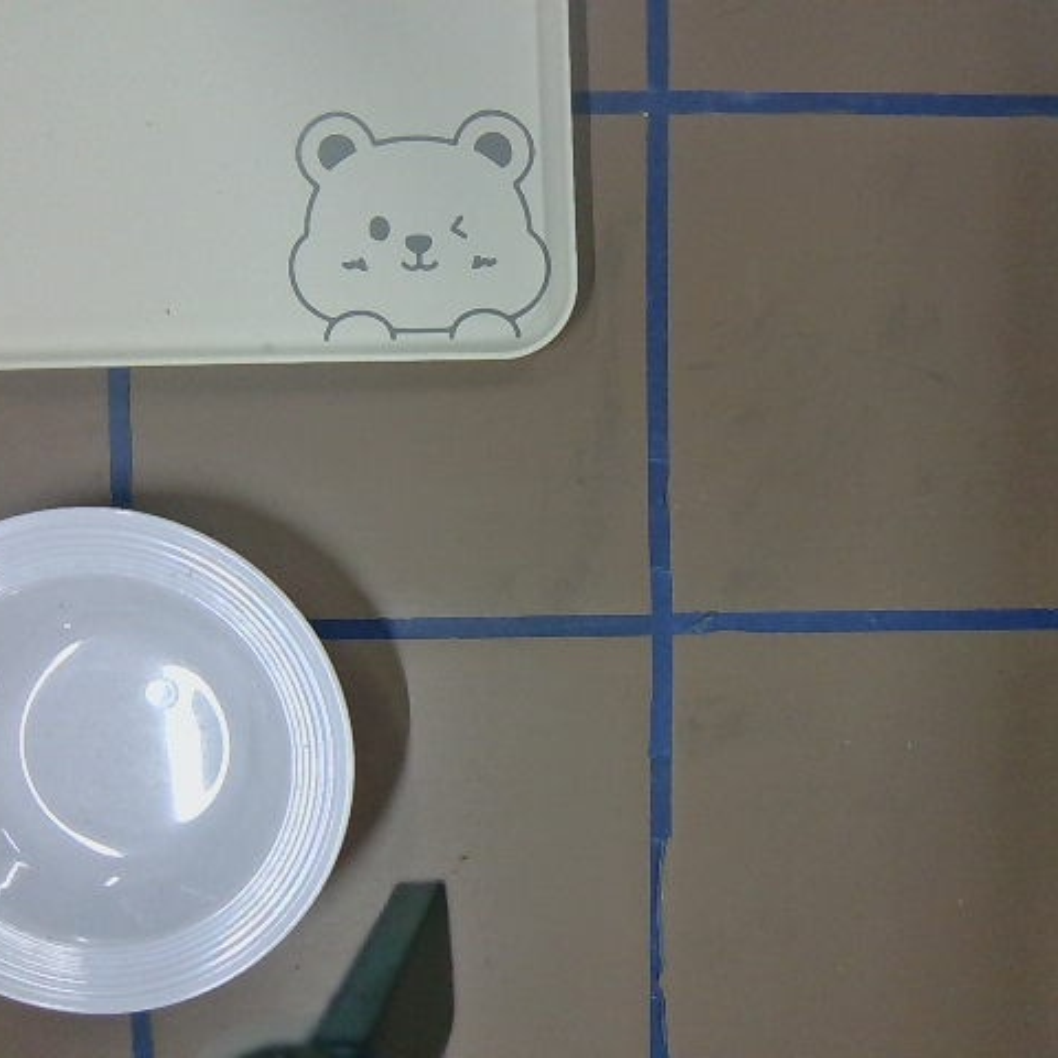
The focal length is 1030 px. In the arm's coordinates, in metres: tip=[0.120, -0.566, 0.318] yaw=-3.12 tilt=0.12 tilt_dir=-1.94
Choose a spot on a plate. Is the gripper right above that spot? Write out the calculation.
Plate: at (162, 765)
Spot straight below the gripper: (677, 652)
Offset right in the picture: about -0.237 m
Offset up in the picture: about -0.044 m
Picture right, in the arm's axes = (cos(yaw), sin(yaw)) = (cos(-3.12), sin(-3.12)) = (-1.000, -0.022)
Picture up, in the arm's axes = (-sin(yaw), cos(yaw)) = (0.022, -1.000)
Move = offset right * picture right + offset up * picture up = -0.237 * (-1.000, -0.022) + (-0.044) * (0.022, -1.000) = (0.236, 0.049) m
New position = tip + move = (0.120, -0.566) + (0.236, 0.049) = (0.356, -0.517) m
Length of the move = sqrt(0.236^2 + 0.049^2) = 0.241 m
Lined up (within 0.02 m)? 0.241 >= 0.02, so no
